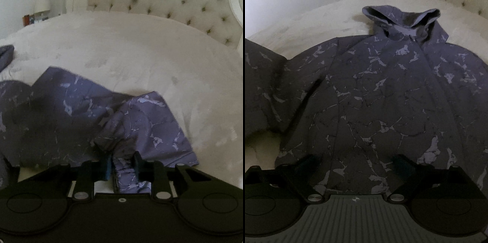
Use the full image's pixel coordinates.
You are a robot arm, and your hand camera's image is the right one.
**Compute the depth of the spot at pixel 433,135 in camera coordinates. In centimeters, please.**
about 14.5 cm

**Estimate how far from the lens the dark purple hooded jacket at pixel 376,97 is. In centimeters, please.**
about 17.3 cm

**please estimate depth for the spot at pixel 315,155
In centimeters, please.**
about 12.9 cm

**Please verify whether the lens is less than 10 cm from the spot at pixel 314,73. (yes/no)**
no

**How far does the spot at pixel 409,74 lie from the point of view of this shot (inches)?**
about 7.8 in

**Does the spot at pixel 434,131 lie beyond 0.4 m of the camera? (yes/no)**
no

